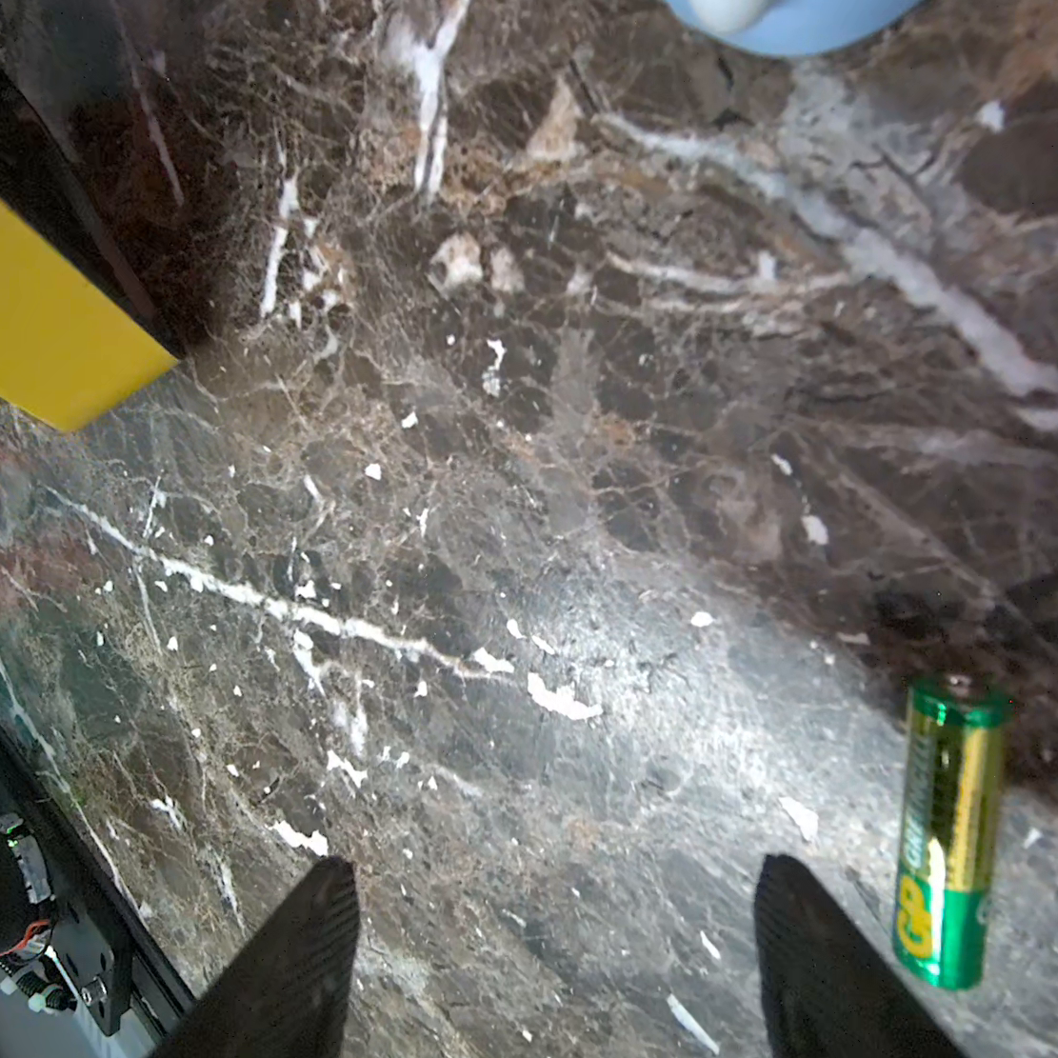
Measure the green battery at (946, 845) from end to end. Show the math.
Physical span ≈ 5.0 cm
Edge pixels: (935, 986), (961, 676)
Apparent span = sqrt((961 - 935)^2 + (986 - 676)^2) = 311 px
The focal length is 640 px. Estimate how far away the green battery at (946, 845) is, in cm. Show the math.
Distance = focal length * physical span / apparent span = 640 * 5.0 / 311 = 10.3 cm
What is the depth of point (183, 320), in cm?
22.4
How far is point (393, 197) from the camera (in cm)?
16.4
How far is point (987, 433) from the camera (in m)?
0.103
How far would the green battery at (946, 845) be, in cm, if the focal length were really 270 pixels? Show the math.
Distance = focal length * physical span / apparent span = 270 * 5.0 / 311 = 4.3 cm
